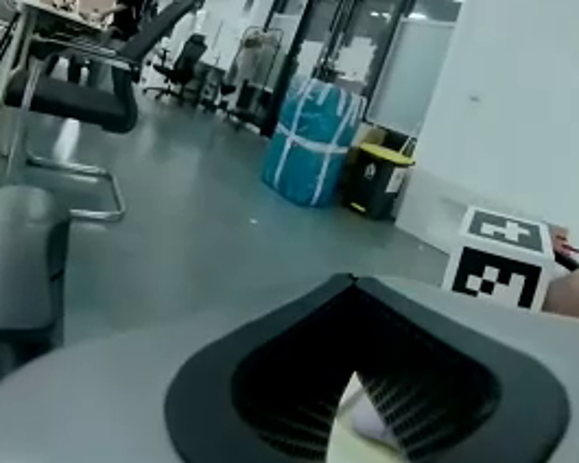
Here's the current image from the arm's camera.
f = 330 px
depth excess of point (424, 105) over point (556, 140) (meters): 1.1
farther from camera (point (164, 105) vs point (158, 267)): point (164, 105)
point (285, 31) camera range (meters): 4.4
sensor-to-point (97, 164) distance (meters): 1.9
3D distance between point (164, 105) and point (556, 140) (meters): 4.8
